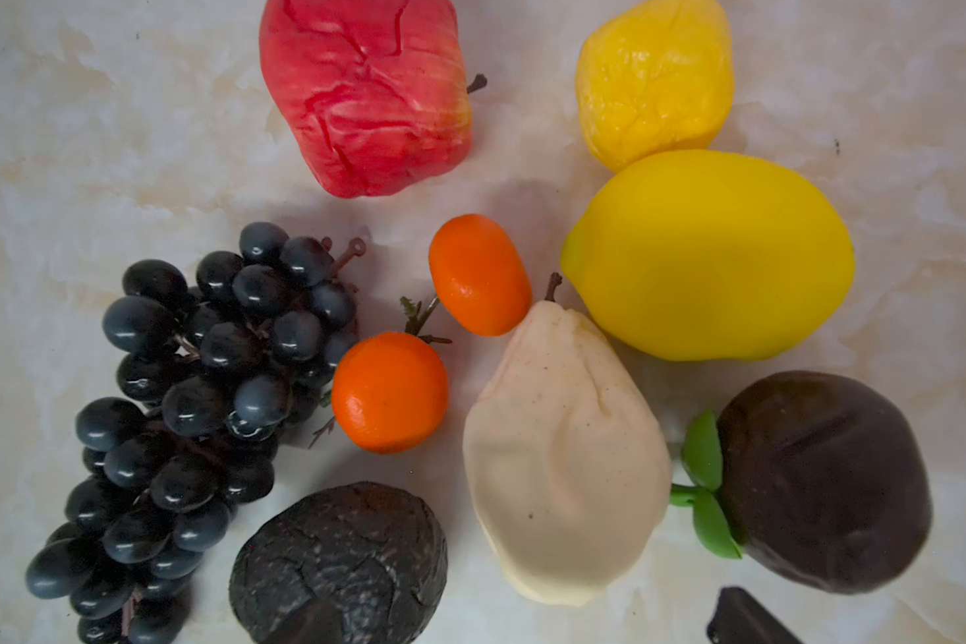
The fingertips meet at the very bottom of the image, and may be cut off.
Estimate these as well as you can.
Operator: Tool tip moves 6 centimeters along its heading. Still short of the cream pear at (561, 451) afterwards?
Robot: No
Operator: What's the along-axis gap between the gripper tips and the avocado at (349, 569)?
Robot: 0.029 meters
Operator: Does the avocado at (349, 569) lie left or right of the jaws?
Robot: Left
